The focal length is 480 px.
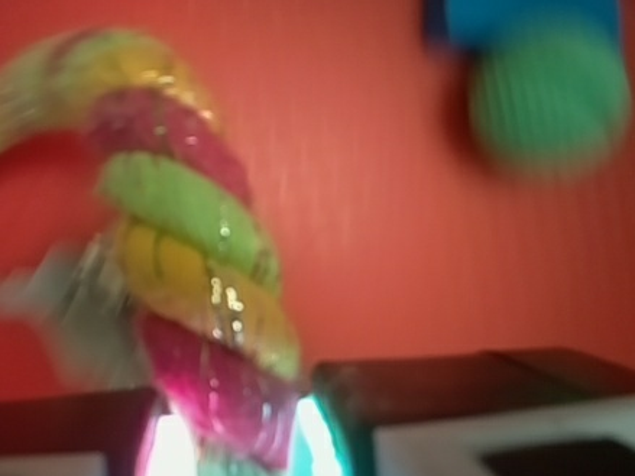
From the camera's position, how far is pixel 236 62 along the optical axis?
0.442 feet

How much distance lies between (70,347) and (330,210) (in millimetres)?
86

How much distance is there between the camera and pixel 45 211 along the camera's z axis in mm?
126

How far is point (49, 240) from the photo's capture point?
0.415 feet

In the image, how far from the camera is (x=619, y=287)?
16.4 centimetres

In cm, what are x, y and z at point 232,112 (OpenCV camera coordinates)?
(-2.4, -3.6, 13.5)

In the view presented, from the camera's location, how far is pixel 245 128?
13.6 cm

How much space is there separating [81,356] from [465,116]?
5.21 inches

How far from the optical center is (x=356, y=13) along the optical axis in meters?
0.139

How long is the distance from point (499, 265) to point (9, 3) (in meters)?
0.163

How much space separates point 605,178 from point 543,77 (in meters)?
0.050

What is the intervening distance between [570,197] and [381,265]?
6.4 cm

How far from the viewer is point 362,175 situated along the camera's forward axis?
0.470ft

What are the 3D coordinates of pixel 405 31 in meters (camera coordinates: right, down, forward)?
(0.026, -0.060, 0.143)

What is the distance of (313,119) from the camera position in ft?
0.457

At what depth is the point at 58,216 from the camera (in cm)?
12.7

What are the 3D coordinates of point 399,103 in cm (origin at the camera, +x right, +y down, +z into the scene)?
(2.4, -3.9, 14.4)

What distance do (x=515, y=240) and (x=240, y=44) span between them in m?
0.101
